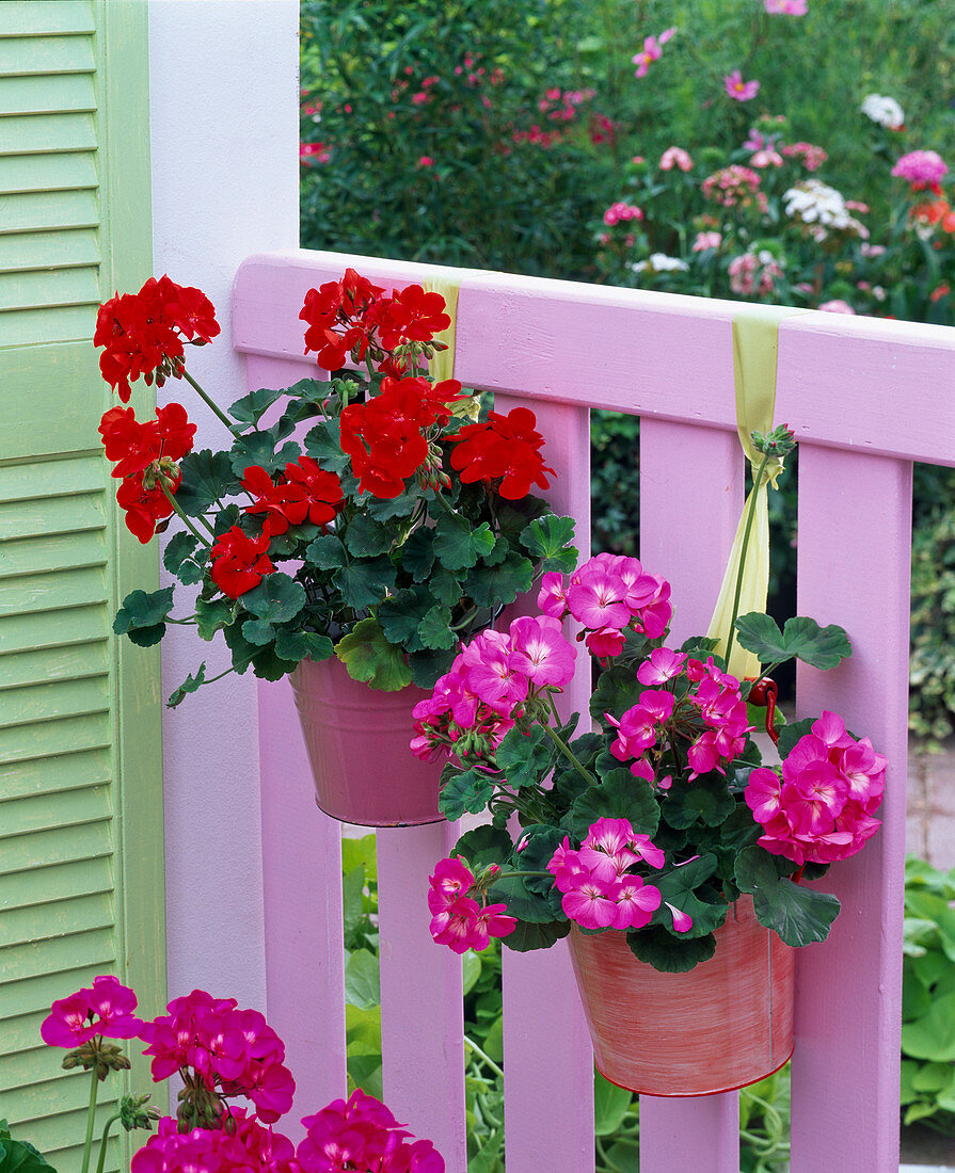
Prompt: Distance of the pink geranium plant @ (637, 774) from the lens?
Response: 146.3 cm

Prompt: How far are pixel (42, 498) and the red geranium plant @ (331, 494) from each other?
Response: 38.1 cm

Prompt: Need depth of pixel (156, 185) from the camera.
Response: 190.0 cm

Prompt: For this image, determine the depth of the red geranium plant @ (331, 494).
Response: 162.1 cm

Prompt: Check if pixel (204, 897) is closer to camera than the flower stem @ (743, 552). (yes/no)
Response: no

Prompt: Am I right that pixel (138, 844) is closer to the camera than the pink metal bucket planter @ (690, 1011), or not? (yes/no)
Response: no

